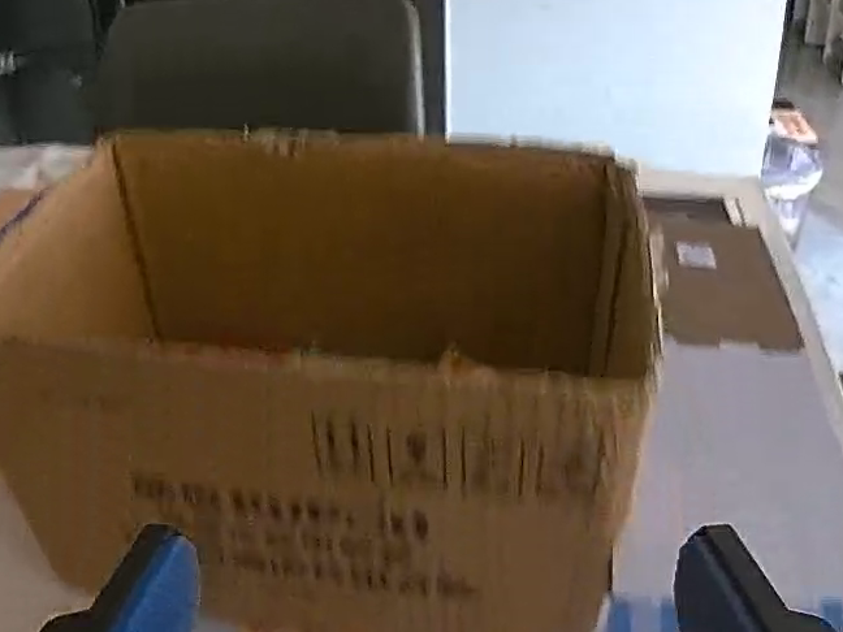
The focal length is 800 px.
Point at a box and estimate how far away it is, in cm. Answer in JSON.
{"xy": [450, 479], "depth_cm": 22.9}
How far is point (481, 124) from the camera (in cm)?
145.6
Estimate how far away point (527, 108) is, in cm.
142.6
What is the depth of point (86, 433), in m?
0.24
